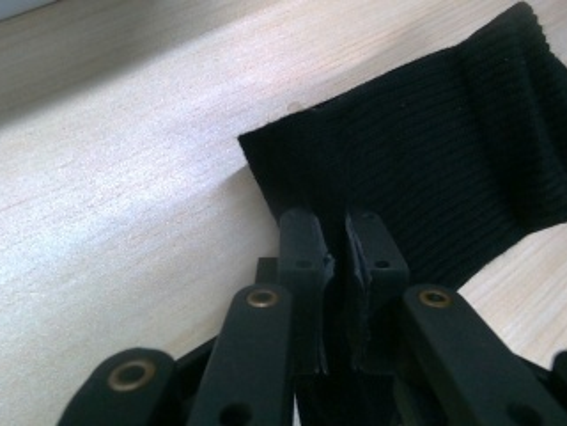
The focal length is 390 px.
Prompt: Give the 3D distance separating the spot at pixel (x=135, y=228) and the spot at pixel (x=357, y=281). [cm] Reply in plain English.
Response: Straight-line distance, the spot at pixel (x=135, y=228) to the spot at pixel (x=357, y=281): 7.0 centimetres.

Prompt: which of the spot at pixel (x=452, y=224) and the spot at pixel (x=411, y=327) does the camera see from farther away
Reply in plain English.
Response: Given the spot at pixel (x=452, y=224) and the spot at pixel (x=411, y=327), the farther one from the lens is the spot at pixel (x=452, y=224).

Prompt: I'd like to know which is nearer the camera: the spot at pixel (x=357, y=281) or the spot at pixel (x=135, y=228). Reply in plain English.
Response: Of the two, the spot at pixel (x=357, y=281) and the spot at pixel (x=135, y=228), the one nearest the camera is the spot at pixel (x=357, y=281).

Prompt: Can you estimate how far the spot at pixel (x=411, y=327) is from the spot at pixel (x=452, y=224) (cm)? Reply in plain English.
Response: From the spot at pixel (x=452, y=224) to the spot at pixel (x=411, y=327) it is 6.2 centimetres.

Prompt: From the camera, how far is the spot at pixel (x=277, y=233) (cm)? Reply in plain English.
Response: The distance between the camera and the spot at pixel (x=277, y=233) comes out to 13.0 centimetres.

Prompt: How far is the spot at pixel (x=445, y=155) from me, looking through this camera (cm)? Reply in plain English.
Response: The spot at pixel (x=445, y=155) sits 12.1 centimetres from the camera.

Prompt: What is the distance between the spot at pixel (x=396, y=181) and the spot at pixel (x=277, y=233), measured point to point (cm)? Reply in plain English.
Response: The Euclidean distance from the spot at pixel (x=396, y=181) to the spot at pixel (x=277, y=233) measures 4.3 centimetres.

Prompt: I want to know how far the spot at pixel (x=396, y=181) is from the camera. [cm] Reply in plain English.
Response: The spot at pixel (x=396, y=181) sits 11.1 centimetres from the camera.

